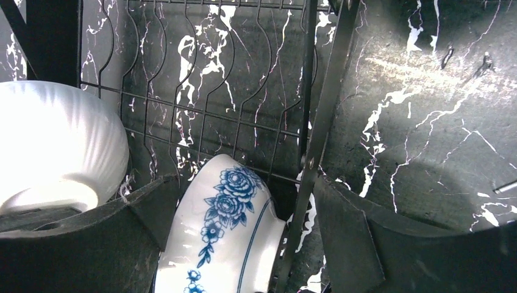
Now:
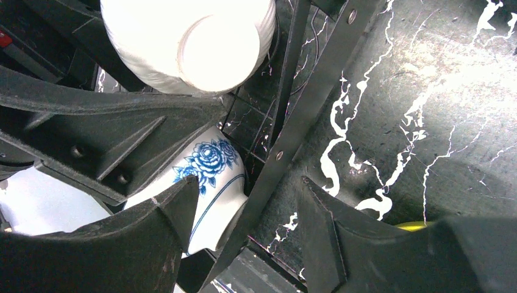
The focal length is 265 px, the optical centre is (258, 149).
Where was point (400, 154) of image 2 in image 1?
[366, 168]
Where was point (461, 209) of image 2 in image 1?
[427, 210]
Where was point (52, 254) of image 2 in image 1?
on the gripper
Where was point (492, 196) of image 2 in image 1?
[450, 193]
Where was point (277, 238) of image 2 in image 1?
hidden
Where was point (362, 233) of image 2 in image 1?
on the gripper
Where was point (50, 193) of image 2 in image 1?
hidden
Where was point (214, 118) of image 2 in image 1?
moved
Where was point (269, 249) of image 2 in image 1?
hidden
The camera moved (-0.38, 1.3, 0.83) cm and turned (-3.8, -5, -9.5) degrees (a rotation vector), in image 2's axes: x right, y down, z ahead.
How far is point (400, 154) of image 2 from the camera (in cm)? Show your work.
In image 1: (366, 168)
Lens distortion: small
Without the rotation = (366, 168) rotated by (3.8, 5, 9.5) degrees = (390, 171)
Parallax in y = 171 - 154 = 17 px
Pixels from centre = 171 - 149 = 22 px
Depth = (focal length * move down - pixels from centre * move ahead) / parallax = (265 * 1.3 - 22 * 0.83) / 17 = (344.5 - 18.26) / 17 = 326.24 / 17 = 19.2 cm
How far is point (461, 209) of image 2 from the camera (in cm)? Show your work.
In image 1: (427, 210)
Lens distortion: small
Without the rotation = (427, 210) rotated by (3.8, 5, 9.5) degrees = (446, 225)
Parallax in y = 225 - 209 = 16 px
Pixels from centre = 225 - 149 = 76 px
Depth = (focal length * move down - pixels from centre * move ahead) / parallax = (265 * 1.3 - 76 * 0.83) / 16 = (344.5 - 63.08) / 16 = 281.42 / 16 = 17.6 cm
